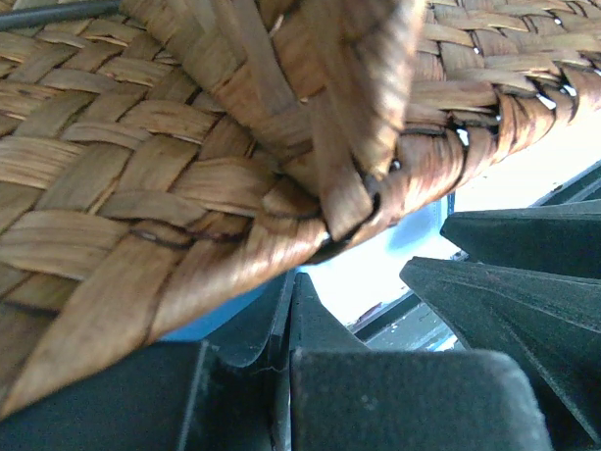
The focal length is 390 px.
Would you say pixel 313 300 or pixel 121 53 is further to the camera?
pixel 313 300

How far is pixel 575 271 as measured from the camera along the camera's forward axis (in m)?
0.140

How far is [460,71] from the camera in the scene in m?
0.062

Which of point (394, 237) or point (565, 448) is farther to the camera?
point (394, 237)

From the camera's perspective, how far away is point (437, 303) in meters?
0.142

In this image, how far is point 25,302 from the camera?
0.104 ft

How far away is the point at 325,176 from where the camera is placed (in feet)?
0.121

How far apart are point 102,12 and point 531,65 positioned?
80 millimetres

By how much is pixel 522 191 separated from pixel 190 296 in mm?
251

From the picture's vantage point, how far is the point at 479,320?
0.128 metres

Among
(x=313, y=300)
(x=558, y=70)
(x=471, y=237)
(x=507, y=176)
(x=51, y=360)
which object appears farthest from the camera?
(x=507, y=176)

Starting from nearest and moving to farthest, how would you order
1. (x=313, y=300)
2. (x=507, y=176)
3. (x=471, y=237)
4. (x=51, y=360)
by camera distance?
(x=51, y=360) → (x=313, y=300) → (x=471, y=237) → (x=507, y=176)

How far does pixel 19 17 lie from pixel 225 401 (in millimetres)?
77

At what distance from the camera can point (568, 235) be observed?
134 mm

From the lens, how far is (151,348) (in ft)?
0.111

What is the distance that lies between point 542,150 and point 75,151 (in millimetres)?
247

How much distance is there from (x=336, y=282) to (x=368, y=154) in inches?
5.87

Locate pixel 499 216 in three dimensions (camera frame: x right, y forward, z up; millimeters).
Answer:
(79, 151, 4)

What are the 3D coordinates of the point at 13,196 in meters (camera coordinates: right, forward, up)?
(-0.032, 0.043, 0.003)

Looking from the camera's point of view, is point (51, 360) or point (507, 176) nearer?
point (51, 360)

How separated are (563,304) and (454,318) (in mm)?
41

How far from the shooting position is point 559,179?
257 mm

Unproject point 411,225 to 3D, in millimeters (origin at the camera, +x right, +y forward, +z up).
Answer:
(54, 185, 0)
